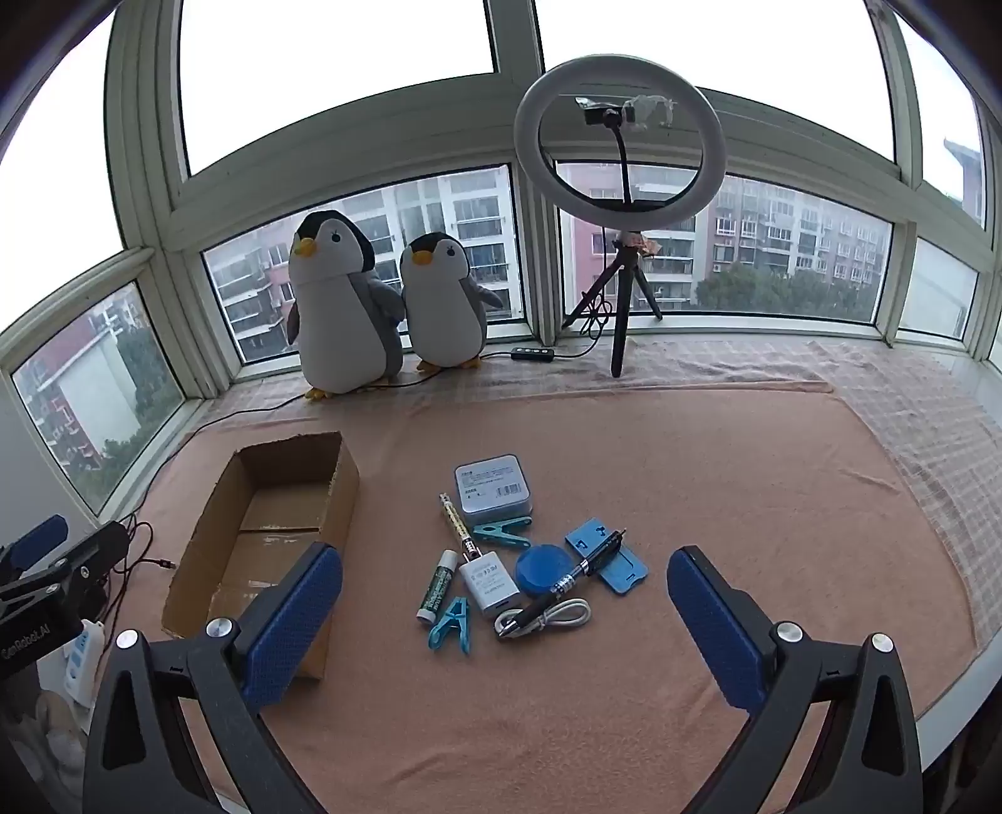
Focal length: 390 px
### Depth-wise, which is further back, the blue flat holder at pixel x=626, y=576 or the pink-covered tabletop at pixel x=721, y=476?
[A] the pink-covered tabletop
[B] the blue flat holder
[A]

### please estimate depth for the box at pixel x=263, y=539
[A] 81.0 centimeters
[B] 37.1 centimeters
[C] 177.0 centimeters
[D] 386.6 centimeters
[B]

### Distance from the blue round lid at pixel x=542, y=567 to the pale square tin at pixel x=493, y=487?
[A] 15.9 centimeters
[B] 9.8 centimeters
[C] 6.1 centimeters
[B]

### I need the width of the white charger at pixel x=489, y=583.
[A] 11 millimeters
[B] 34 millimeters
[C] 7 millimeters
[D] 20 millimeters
[B]

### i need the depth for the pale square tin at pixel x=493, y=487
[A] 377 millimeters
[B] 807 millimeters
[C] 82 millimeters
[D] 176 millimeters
[A]

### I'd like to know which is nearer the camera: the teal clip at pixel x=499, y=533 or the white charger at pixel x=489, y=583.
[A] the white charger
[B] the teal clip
[A]

